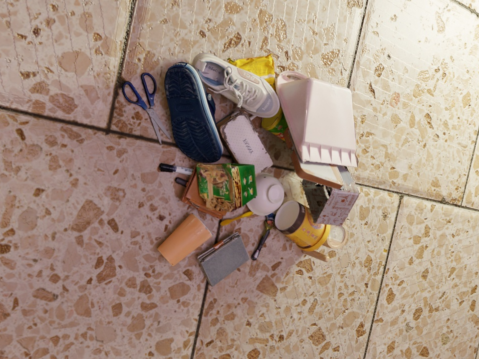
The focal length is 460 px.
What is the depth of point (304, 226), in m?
1.206
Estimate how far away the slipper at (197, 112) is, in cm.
108.0
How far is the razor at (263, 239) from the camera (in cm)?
126.8
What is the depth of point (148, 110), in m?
1.054
